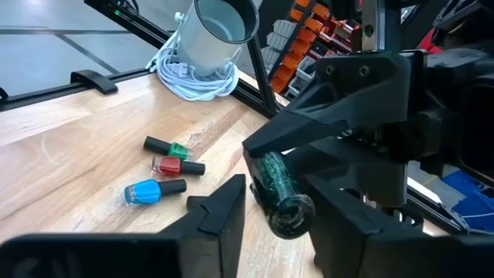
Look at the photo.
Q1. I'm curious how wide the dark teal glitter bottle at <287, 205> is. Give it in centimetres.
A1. 1.5

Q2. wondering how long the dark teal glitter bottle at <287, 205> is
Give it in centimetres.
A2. 3.5

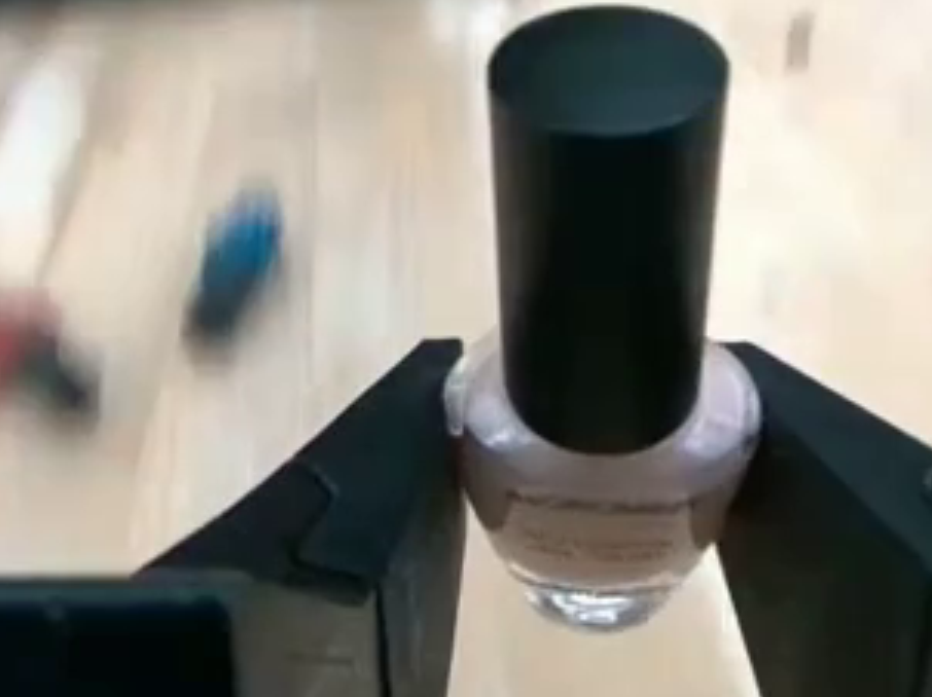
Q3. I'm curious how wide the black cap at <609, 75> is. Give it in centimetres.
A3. 1.6

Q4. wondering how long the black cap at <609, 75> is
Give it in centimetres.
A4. 3.5

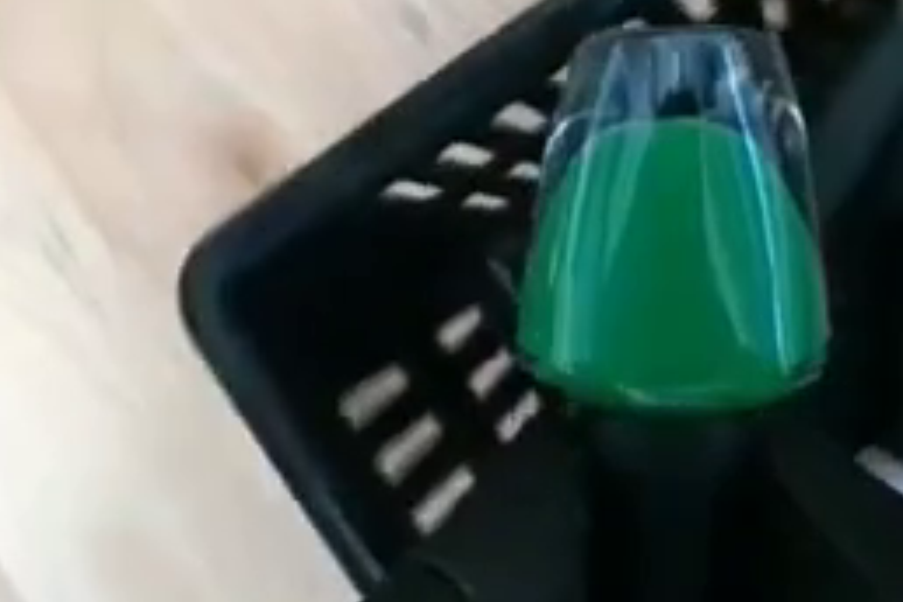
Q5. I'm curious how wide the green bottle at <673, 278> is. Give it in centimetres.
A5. 2.2

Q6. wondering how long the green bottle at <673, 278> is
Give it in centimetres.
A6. 3.1

